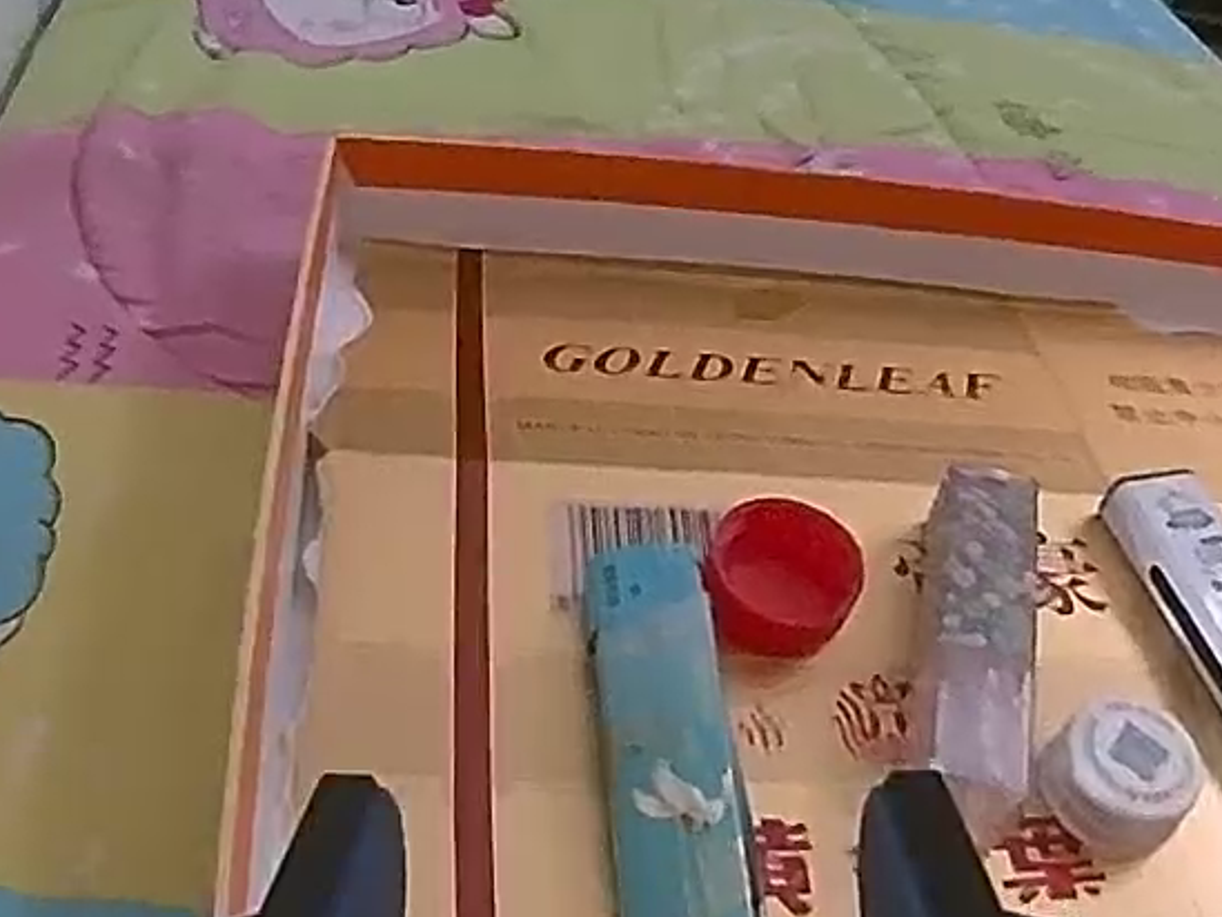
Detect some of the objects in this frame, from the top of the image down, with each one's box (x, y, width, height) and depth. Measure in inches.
- clear plastic case: [908, 467, 131, 379]; 9.0 in
- red bottle cap: [703, 496, 163, 163]; 10.3 in
- white bottle cap: [1033, 699, 169, 162]; 9.3 in

